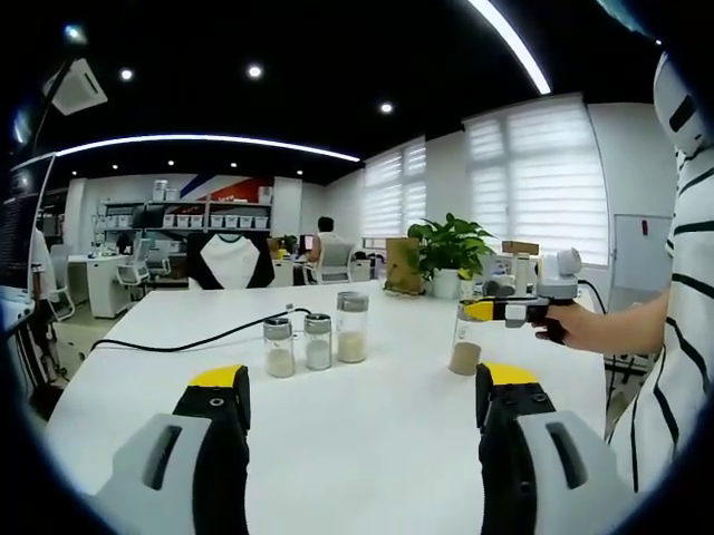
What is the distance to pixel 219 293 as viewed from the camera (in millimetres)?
813

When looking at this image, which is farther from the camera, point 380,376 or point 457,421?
point 380,376

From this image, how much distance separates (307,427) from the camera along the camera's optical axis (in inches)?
8.50

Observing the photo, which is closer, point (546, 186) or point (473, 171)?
point (546, 186)

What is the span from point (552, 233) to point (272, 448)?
2.53 metres

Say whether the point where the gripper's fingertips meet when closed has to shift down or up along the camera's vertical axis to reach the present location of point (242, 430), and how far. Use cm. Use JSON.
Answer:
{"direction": "down", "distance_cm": 1.8}

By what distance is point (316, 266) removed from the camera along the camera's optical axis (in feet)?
8.96

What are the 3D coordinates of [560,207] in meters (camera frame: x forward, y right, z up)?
(1.633, 1.899, 0.550)

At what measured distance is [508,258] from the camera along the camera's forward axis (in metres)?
1.62

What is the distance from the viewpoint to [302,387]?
0.985 feet

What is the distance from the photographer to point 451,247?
880 millimetres

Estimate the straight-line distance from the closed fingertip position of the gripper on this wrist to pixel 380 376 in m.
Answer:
0.26

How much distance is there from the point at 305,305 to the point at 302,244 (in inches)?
109.34

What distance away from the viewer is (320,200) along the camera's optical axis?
5672mm

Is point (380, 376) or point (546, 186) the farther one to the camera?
point (546, 186)

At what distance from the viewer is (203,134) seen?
2.46m

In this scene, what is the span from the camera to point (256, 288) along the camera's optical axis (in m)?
1.05

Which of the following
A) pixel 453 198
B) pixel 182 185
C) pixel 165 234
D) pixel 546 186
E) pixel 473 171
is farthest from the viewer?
pixel 182 185

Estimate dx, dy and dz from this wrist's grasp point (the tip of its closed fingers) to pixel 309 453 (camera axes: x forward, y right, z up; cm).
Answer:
(5.1, -5.3, -14.0)

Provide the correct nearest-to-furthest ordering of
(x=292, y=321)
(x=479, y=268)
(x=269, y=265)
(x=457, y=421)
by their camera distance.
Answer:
1. (x=457, y=421)
2. (x=292, y=321)
3. (x=479, y=268)
4. (x=269, y=265)

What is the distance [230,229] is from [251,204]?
2.334 ft

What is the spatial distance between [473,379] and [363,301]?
0.766 ft

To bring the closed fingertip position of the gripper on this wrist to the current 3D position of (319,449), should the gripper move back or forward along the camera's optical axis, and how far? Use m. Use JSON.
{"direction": "forward", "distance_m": 0.058}

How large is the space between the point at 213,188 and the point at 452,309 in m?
5.36

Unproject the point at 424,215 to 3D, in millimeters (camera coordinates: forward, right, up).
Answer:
(3126, 825, 677)

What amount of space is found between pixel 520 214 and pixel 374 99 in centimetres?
230.8

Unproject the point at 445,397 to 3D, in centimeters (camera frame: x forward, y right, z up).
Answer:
(28.1, 11.5, -19.0)
